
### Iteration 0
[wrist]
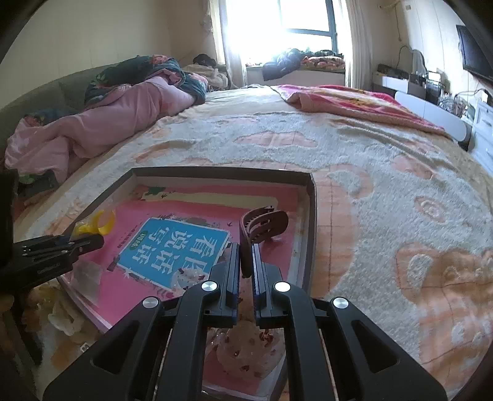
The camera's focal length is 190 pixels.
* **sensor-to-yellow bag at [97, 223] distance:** 18.1 cm
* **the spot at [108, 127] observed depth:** 54.2 cm
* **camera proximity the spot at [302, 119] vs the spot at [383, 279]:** the spot at [383, 279]
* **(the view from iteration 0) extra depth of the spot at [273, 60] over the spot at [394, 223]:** 190.0 cm

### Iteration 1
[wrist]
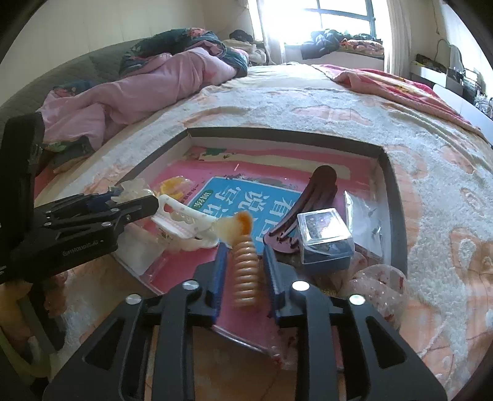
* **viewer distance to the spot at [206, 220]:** 15.0 cm
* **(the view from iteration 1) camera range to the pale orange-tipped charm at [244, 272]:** 11.3 cm
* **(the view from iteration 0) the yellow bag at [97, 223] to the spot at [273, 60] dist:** 283.4 cm
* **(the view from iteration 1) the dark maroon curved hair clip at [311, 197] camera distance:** 17.1 cm
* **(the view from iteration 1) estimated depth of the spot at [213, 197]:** 20.8 cm
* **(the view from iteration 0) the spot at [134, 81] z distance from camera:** 87.7 cm
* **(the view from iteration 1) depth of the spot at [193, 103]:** 55.1 cm
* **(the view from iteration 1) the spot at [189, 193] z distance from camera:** 22.3 cm
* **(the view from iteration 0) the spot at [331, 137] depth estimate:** 38.9 cm
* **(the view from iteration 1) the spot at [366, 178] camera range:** 19.2 cm
